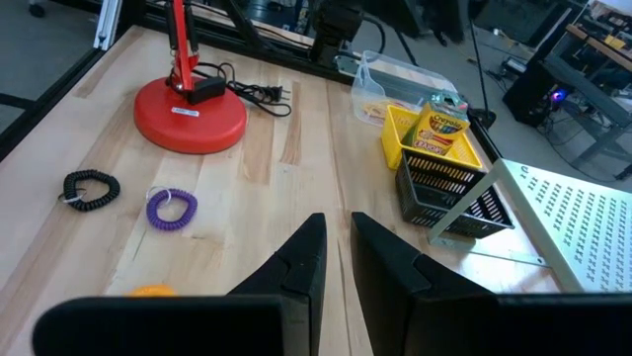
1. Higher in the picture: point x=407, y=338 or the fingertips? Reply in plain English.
The fingertips are higher in the picture.
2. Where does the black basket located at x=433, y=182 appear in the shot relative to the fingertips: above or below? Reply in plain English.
The black basket located at x=433, y=182 appears above the fingertips in the shot.
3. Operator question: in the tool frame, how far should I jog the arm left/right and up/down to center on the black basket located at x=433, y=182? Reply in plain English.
The sideways and vertical offset from the gripper's axis to the black basket located at x=433, y=182 is 17.8 cm right and 13.5 cm down.
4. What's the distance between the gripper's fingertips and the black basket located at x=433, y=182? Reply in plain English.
The straight-line distance between the gripper tips and the black basket is 44.3 cm.
